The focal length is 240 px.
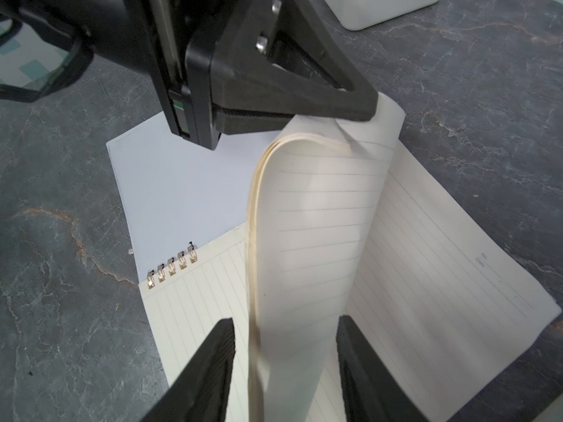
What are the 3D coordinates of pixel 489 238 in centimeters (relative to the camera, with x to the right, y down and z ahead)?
(17.0, 2.1, 19.1)

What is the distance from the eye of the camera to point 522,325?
0.168 metres

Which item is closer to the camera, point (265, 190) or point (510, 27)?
point (265, 190)

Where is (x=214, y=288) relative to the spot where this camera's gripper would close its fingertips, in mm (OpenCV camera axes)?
(-59, 14, 109)

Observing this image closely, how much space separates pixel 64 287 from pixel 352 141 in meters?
0.279

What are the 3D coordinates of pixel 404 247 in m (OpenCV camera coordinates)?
(0.103, 0.028, 0.198)

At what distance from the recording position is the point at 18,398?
19.4 cm

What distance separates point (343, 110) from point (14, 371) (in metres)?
0.316

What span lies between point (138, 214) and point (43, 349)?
0.126 meters

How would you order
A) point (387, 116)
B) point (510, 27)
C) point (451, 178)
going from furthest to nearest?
1. point (510, 27)
2. point (451, 178)
3. point (387, 116)

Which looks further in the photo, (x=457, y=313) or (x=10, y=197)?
(x=10, y=197)

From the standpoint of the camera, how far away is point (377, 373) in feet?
0.221

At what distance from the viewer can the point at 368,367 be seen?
0.228ft

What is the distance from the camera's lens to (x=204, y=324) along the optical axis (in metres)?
0.196

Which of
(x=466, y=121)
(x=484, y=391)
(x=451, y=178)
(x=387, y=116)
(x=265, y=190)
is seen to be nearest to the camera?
(x=265, y=190)

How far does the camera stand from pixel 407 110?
0.250 m

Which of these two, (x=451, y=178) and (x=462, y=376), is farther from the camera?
(x=451, y=178)

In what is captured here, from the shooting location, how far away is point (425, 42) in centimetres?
28.5

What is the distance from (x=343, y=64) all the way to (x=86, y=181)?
0.298 metres

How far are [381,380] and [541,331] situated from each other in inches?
7.35

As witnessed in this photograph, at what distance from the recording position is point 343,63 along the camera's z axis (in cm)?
11.7

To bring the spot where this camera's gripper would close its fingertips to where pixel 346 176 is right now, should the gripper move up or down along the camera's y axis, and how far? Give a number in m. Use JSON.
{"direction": "up", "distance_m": 0.064}

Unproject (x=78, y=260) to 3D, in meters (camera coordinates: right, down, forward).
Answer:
(-0.197, 0.044, 0.233)

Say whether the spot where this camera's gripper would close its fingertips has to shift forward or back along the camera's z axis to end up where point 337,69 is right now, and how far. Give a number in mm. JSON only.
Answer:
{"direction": "forward", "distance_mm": 20}

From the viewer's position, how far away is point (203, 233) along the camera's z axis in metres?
0.226

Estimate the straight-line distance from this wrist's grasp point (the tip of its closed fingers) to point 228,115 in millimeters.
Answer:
95

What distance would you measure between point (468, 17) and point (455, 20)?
0.016 m
